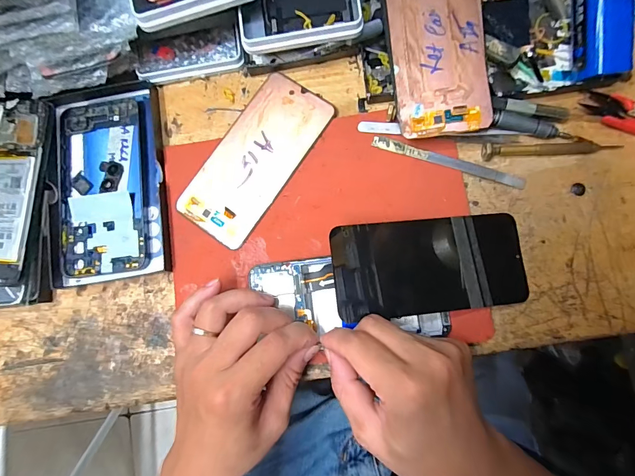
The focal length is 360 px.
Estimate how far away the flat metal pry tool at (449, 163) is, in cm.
30.1
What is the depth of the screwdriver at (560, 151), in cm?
29.3
